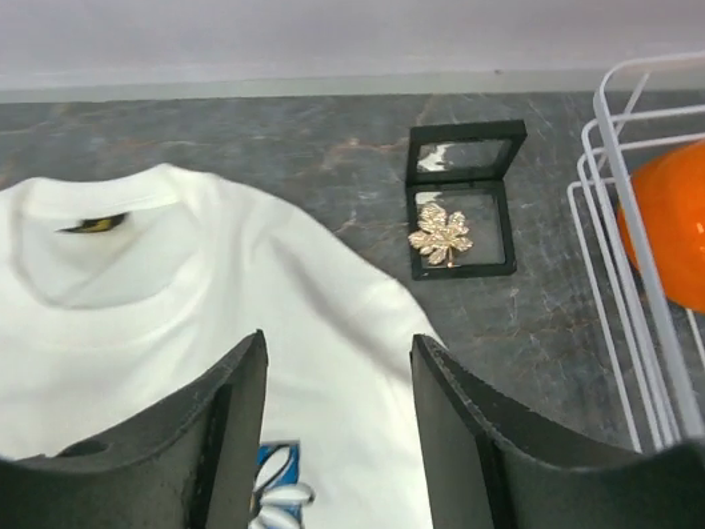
brooch pixel: <441, 233>
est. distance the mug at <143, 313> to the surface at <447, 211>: not in frame
range to the open box: 33.8 cm
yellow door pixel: no yellow door visible
